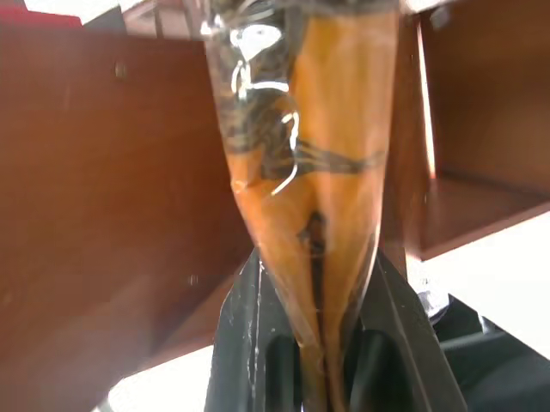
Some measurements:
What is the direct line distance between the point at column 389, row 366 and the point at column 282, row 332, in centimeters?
2.0

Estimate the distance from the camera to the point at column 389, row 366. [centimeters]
6.1

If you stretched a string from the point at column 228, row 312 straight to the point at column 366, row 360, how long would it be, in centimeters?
2.8

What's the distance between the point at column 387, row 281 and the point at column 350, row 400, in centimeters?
2.5

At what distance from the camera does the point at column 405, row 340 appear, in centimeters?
6.1

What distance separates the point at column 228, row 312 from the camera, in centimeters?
6.8

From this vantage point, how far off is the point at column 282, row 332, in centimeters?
6.3

